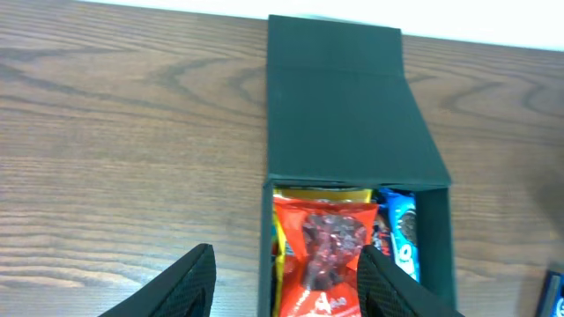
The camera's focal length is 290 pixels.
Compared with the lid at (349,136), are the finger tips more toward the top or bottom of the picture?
bottom
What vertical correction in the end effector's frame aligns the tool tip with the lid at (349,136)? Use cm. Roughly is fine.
down 5
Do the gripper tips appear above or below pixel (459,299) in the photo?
above
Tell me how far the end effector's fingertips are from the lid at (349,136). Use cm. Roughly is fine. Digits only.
25
